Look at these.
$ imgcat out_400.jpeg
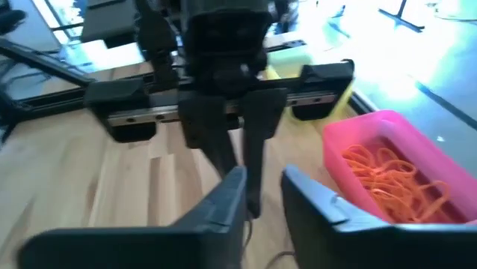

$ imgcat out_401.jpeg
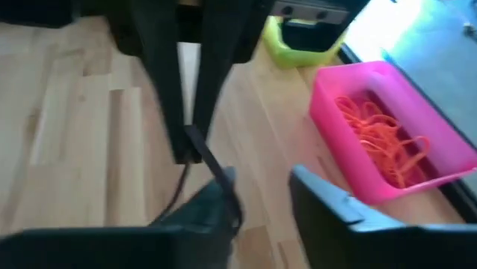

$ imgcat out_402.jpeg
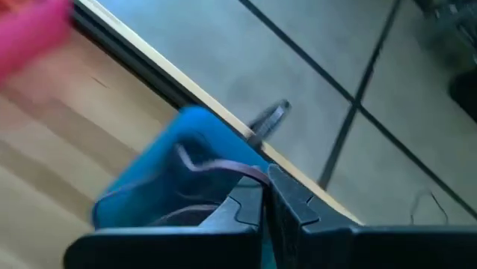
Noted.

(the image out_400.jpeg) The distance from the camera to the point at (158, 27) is 49.6 cm.
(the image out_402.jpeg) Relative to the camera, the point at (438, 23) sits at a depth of 249.1 cm.
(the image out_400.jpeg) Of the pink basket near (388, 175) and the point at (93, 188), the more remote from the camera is the point at (93, 188).
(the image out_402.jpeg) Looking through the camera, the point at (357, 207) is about 149.6 cm away.
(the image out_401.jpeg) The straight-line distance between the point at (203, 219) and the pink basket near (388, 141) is 32.8 cm.
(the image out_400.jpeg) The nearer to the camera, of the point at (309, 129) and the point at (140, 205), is the point at (140, 205).
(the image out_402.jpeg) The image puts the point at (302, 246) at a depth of 5.8 cm.
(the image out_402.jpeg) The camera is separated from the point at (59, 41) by 24.8 cm.
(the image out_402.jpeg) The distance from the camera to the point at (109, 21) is 26.4 cm.
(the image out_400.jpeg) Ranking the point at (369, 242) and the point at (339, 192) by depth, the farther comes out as the point at (339, 192).
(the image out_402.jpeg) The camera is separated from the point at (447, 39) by 275.5 cm.
